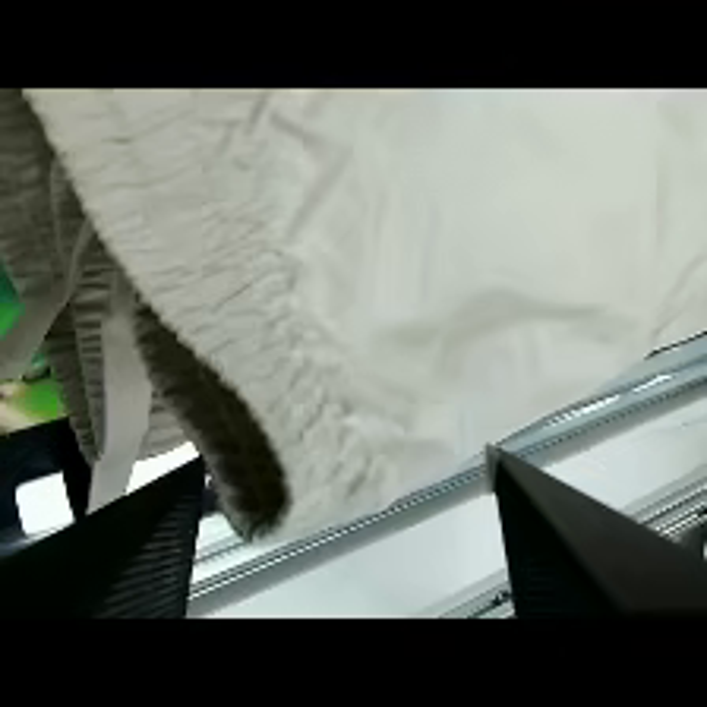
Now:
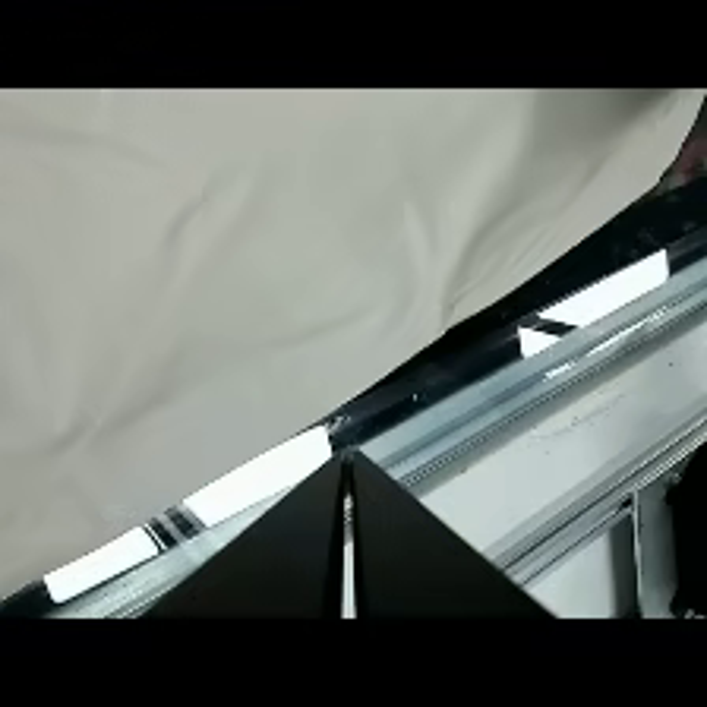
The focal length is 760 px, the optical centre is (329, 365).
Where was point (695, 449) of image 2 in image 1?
out of view
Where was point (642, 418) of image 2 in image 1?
out of view
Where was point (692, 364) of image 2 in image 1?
out of view
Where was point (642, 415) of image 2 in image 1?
out of view
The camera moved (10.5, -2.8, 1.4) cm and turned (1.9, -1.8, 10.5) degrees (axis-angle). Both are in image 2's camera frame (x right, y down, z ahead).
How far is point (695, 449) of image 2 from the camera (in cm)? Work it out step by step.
Match in image 1: out of view, so can't triangulate
Depth by eye ≈ 56.7 cm
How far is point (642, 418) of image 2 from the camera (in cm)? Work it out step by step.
Match in image 1: out of view, so can't triangulate
Depth by eye ≈ 52.7 cm
